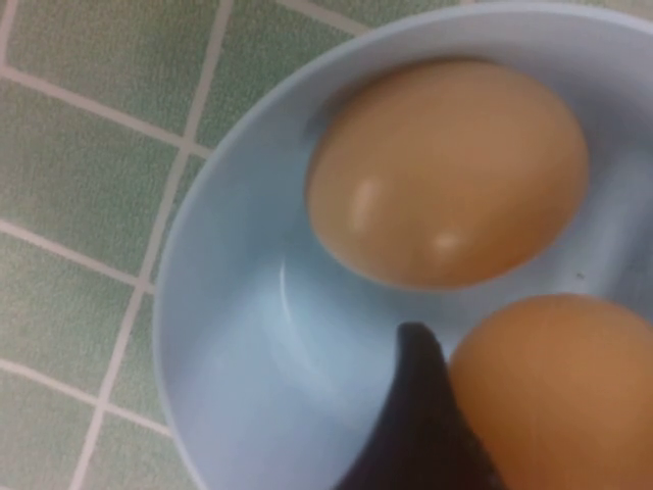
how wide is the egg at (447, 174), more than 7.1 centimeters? no
